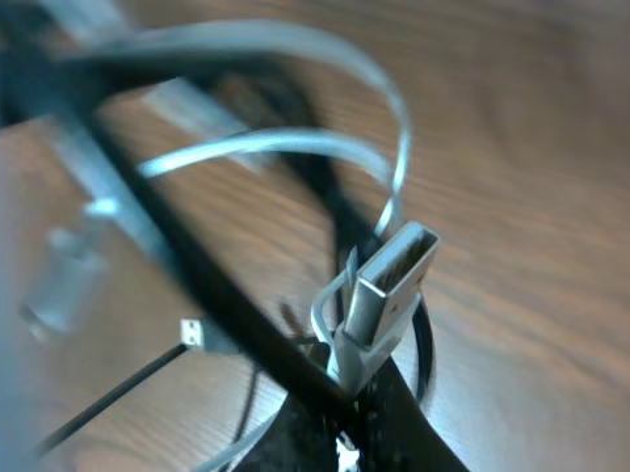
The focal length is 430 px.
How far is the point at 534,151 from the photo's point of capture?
0.824 feet

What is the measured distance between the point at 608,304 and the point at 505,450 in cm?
10.6

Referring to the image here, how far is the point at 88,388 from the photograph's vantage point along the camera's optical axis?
1.242 ft

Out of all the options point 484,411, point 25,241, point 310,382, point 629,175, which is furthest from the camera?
point 25,241

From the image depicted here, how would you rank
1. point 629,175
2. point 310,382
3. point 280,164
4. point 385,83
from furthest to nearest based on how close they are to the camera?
point 280,164 → point 385,83 → point 629,175 → point 310,382

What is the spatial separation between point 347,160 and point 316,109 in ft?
0.148

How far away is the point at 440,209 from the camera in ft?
0.890

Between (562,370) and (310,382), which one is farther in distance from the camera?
(562,370)

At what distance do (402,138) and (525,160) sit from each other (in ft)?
0.259

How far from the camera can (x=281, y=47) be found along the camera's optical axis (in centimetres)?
32.0

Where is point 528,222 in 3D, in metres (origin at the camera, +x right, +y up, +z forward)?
(0.130, 0.008, 0.251)

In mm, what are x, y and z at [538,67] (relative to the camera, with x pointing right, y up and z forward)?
(138, 104, 252)

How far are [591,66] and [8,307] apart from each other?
0.511m

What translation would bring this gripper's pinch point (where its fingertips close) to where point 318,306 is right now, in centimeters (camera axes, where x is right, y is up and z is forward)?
(-0.3, -1.4, 20.2)

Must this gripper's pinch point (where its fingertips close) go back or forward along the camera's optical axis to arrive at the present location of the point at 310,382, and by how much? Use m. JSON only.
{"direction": "back", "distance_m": 0.017}

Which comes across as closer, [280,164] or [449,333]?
[449,333]

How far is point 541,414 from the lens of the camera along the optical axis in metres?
0.244

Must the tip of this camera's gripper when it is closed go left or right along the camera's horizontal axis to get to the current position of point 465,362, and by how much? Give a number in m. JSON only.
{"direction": "right", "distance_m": 0.089}

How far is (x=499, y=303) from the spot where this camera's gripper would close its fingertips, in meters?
0.194

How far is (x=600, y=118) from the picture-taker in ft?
0.782

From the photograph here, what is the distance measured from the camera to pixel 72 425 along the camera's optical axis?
384 millimetres

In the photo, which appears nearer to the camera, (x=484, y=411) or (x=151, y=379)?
(x=484, y=411)

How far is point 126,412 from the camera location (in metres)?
0.362

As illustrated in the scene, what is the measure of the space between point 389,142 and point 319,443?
0.247 m

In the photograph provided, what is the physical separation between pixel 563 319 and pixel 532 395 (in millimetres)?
50

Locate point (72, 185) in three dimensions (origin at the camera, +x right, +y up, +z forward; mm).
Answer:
(-217, 46, 394)

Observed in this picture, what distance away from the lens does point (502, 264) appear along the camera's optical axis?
25.6cm
